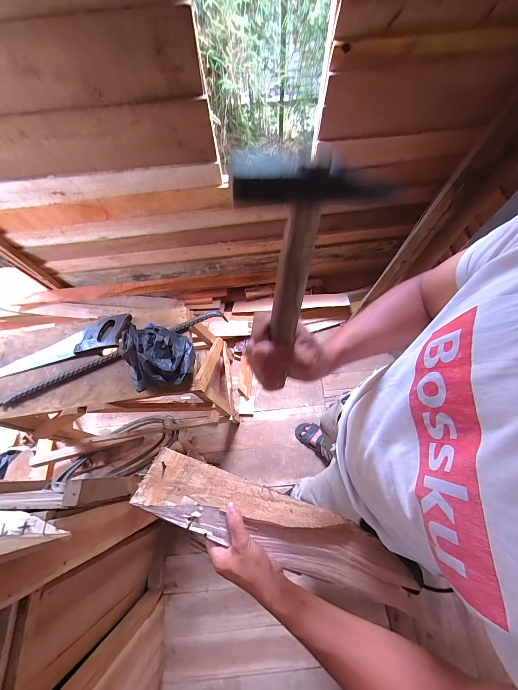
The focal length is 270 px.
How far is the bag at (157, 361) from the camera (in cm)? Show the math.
Edges: (120, 353), (195, 353)
Physical size ≈ 21.7 cm
Size in pixels = 195 - 120 = 75 px
Distance = focal length · physical size / size in pixels = 270 · 21.7 / 75 = 78.1 cm
